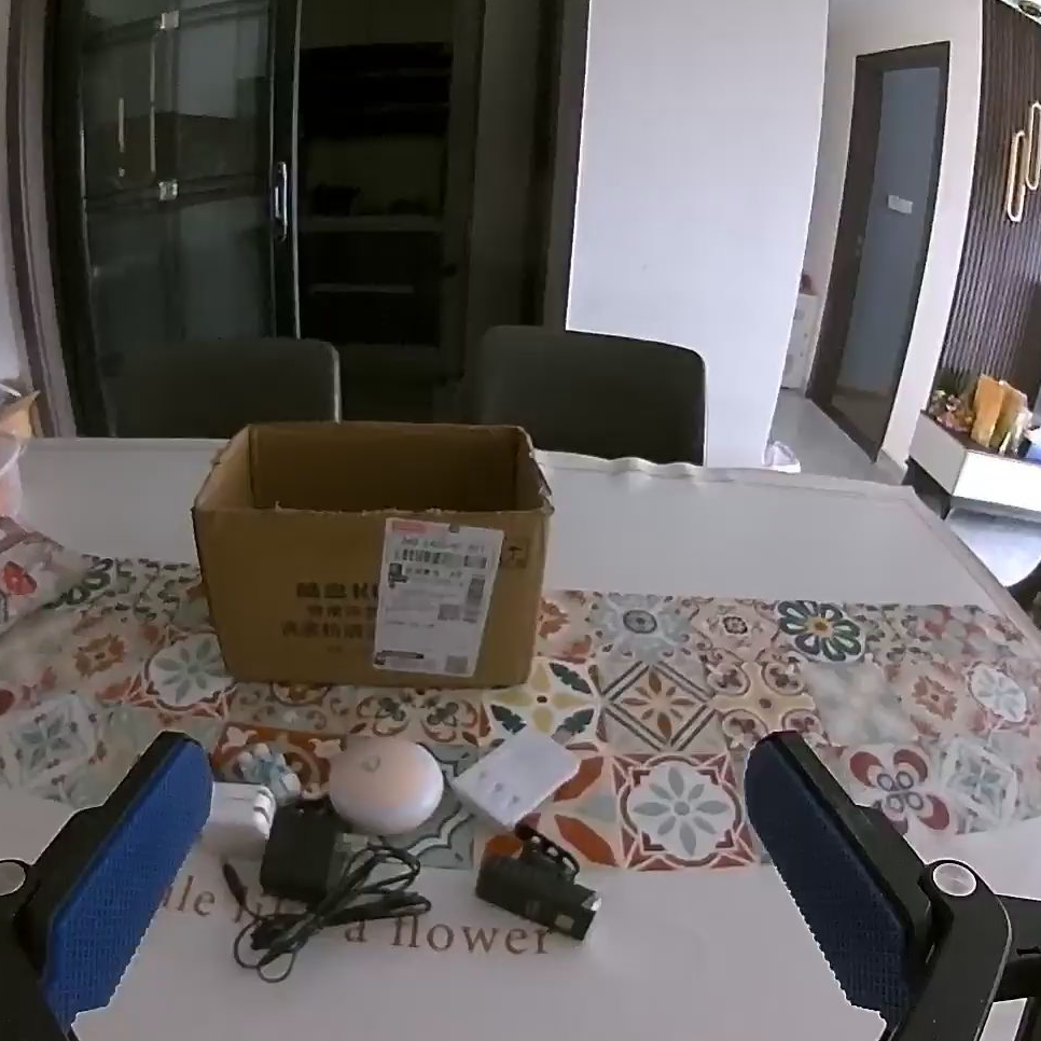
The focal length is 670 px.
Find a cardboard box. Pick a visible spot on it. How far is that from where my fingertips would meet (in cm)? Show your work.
Where the fingertips would meet: pixel (482, 732), depth: about 12.9 cm
Cardboard box: pixel (345, 543), depth: about 42.2 cm
Forward = object depth - fingertip depth = 42.2 - 12.9 = 29.3 cm
Right of the fingertips: about -8.6 cm
Down from the fingertips: about -4.0 cm
Distance = sqrt(forward^2 + right^2 + down^2) = sqrt(29.3^2 + (-8.6)^2 + (-4.0)^2) = 30.8 cm
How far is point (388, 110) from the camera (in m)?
2.09
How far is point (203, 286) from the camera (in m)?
1.66
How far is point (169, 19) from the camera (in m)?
1.22
